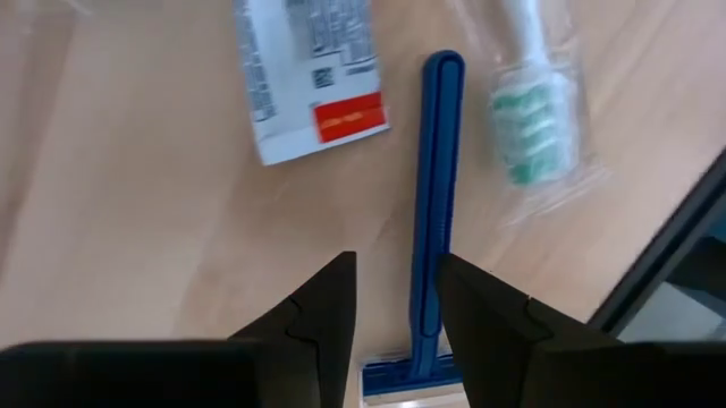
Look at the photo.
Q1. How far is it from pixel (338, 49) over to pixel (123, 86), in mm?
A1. It comes to 54 mm.

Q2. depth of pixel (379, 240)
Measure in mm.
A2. It's roughly 120 mm from the lens.

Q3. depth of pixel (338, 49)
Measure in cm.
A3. I'd say 9.5 cm.

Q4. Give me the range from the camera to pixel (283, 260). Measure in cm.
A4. The depth is 11.6 cm.

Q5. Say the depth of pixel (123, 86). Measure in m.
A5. I'd say 0.089 m.

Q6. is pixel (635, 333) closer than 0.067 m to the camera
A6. no

